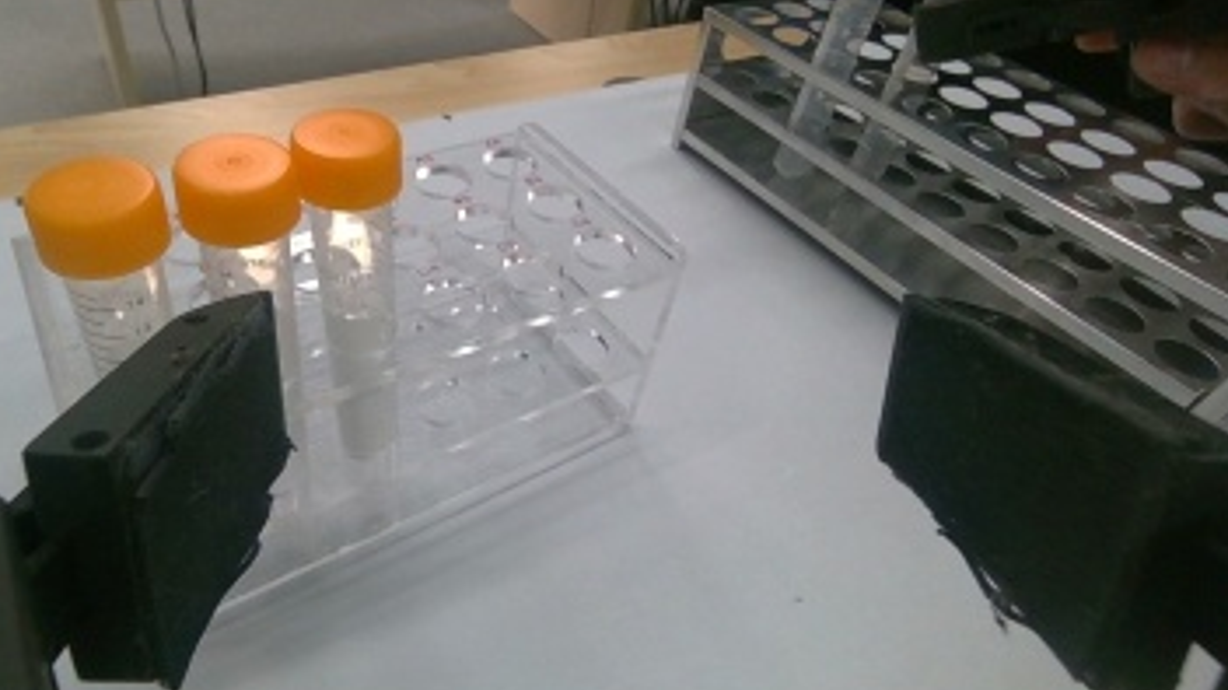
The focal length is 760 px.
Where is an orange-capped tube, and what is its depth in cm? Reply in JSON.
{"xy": [92, 201], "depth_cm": 12.0}
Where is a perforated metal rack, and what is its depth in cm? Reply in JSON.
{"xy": [1040, 208], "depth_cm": 25.0}
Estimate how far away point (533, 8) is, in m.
2.163
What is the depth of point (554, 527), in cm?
22.5
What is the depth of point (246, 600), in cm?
19.9
